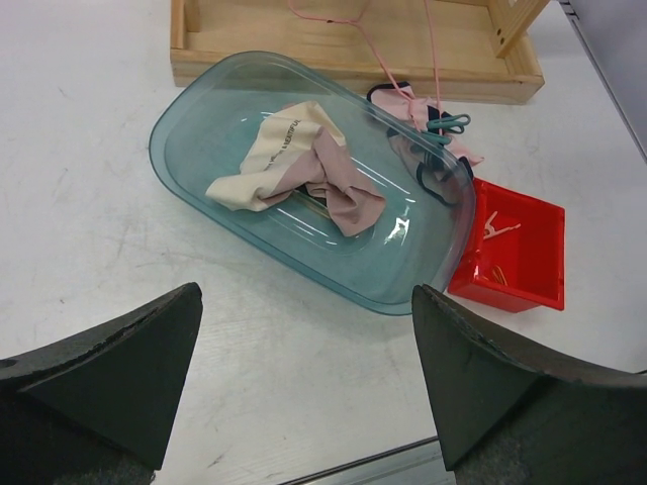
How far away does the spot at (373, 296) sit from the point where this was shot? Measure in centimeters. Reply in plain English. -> The spot at (373, 296) lies at roughly 49.8 centimetres from the camera.
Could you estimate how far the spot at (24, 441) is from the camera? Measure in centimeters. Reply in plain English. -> Measured from the camera, the spot at (24, 441) is 6.2 centimetres away.
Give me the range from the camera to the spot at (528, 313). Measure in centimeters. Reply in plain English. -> The z-distance from the camera to the spot at (528, 313) is 53.8 centimetres.
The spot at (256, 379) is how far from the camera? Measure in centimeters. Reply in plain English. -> Along the camera's viewing axis, the spot at (256, 379) is 43.8 centimetres out.
